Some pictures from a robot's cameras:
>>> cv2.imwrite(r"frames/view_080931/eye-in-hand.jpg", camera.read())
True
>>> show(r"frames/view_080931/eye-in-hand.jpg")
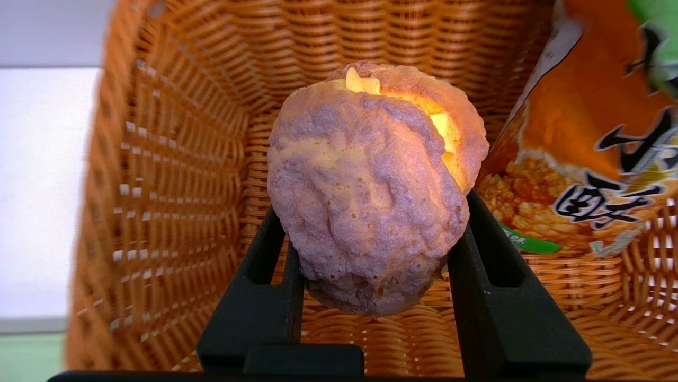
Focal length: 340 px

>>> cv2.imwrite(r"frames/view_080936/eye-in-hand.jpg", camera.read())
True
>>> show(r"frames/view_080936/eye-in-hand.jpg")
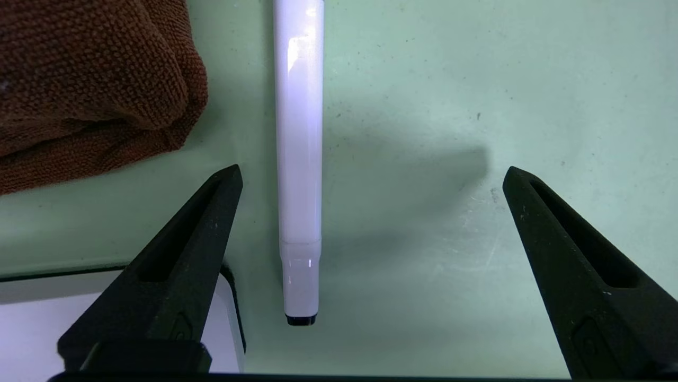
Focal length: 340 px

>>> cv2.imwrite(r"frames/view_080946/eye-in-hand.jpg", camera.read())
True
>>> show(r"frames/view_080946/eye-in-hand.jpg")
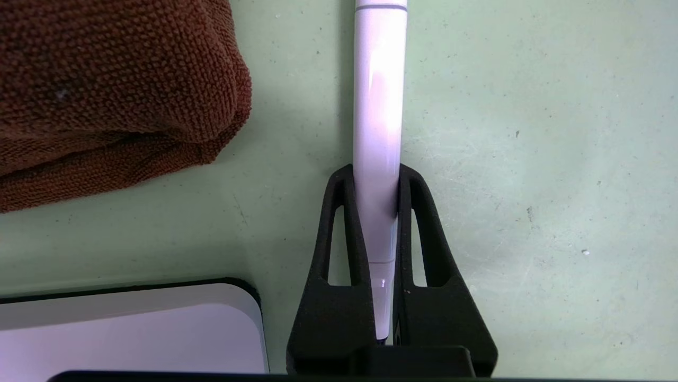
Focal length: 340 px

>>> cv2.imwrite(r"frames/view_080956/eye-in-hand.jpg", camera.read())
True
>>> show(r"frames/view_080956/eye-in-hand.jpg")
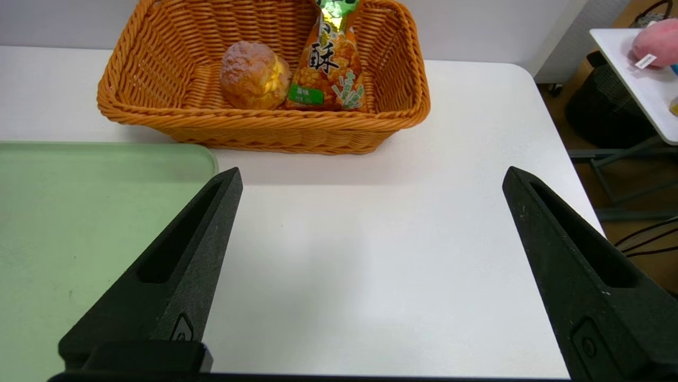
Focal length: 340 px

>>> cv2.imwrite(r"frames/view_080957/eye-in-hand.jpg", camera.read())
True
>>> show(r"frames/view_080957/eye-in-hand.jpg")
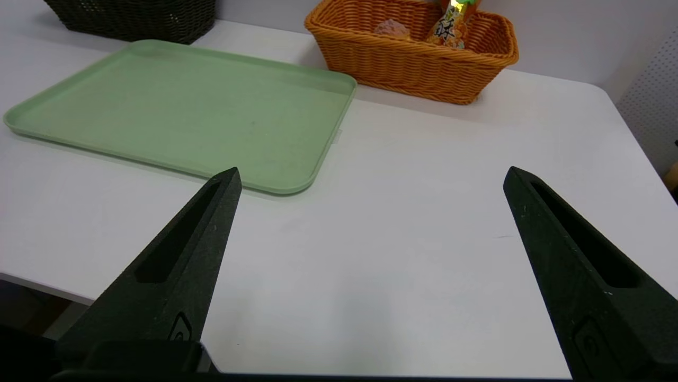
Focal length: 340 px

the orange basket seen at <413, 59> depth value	464 mm
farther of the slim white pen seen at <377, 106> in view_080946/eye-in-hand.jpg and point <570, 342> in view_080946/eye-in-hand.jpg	point <570, 342> in view_080946/eye-in-hand.jpg
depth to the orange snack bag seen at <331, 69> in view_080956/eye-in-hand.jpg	342 mm
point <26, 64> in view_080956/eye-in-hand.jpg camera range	423 mm
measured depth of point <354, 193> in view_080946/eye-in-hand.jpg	99 mm
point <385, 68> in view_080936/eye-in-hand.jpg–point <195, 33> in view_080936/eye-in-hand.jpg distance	66 mm
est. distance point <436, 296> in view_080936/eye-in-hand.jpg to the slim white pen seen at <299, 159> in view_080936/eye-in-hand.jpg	84 mm
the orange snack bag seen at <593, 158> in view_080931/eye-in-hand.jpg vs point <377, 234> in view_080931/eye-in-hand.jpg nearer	point <377, 234> in view_080931/eye-in-hand.jpg
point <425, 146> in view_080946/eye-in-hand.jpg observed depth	114 mm
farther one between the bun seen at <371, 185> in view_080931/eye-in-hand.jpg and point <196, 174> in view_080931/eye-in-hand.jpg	point <196, 174> in view_080931/eye-in-hand.jpg
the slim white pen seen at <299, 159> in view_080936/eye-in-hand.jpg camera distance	116 mm
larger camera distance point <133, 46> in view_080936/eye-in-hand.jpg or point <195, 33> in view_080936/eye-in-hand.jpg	point <195, 33> in view_080936/eye-in-hand.jpg
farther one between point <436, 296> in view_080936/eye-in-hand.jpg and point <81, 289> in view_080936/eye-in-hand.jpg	point <436, 296> in view_080936/eye-in-hand.jpg
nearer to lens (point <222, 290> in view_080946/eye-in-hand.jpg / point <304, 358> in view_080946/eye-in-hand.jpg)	point <304, 358> in view_080946/eye-in-hand.jpg
